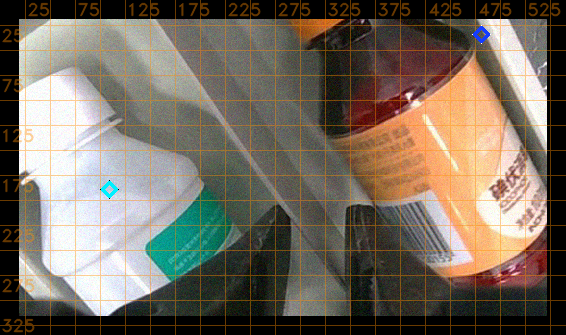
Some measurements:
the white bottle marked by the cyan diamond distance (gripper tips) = 5.6 centimeters
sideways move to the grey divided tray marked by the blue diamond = 4.4 centimeters right
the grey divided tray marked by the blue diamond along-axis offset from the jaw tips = 2.6 centimeters
